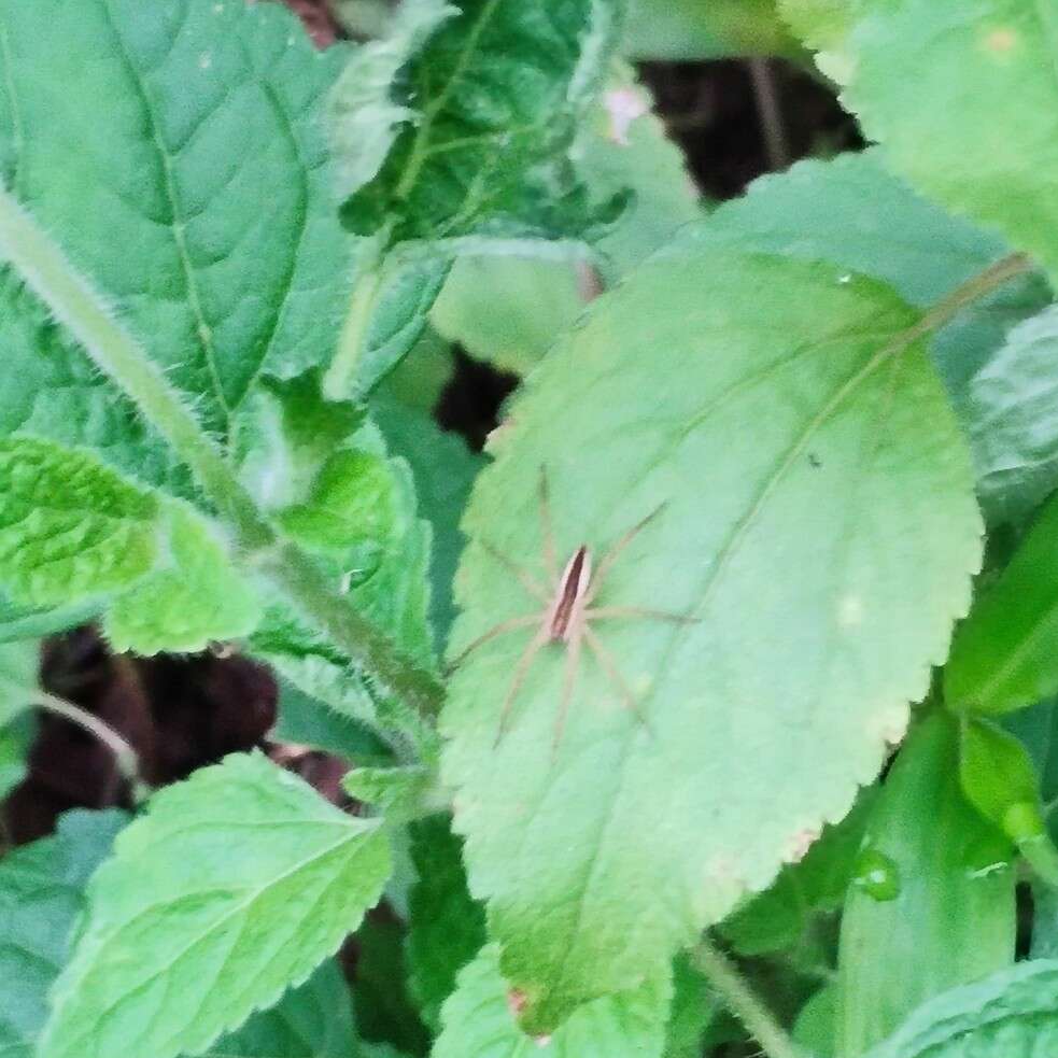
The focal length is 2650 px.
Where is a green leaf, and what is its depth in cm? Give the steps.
Position in the image: (722, 608)
Endpoints: (537, 1025), (828, 265)
Apparent size = √((828 − 537)² + (1025 − 265)²) = 814 px
Physical size ≈ 7.1 cm
Depth = focal length × physical size ÷ apparent size = 2650 × 7.1 ÷ 814 = 23.1 cm
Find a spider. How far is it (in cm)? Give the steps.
Position in the image: (567, 615)
Endpoints: (546, 474), (552, 751)
Apparent size = √((552 − 546)² + (751 − 474)²) = 277 px
Physical size ≈ 2.4 cm
Depth = focal length × physical size ÷ apparent size = 2650 × 2.4 ÷ 277 = 23.0 cm
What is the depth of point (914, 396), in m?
0.238
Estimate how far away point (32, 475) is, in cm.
20.7
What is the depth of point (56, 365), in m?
0.263
